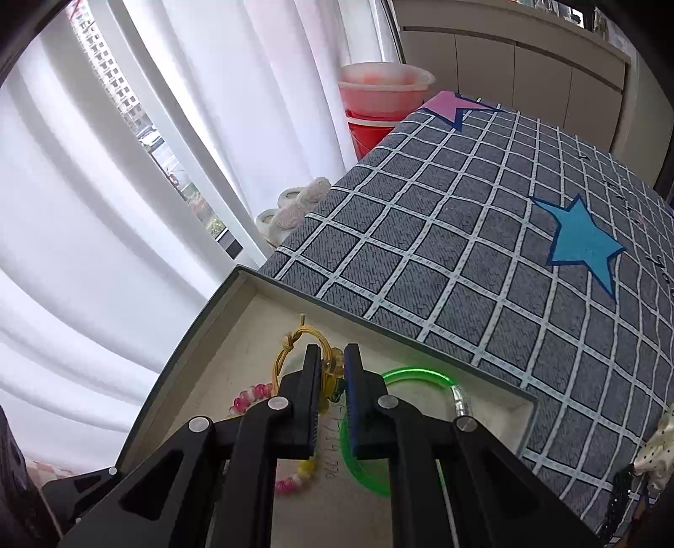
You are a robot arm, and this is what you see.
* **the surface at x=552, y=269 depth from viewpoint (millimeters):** 152
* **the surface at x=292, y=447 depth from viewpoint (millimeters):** 65
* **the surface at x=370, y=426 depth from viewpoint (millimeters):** 71
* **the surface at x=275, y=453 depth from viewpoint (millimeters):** 64
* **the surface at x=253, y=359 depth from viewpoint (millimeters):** 174
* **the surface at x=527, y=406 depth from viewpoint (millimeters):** 94
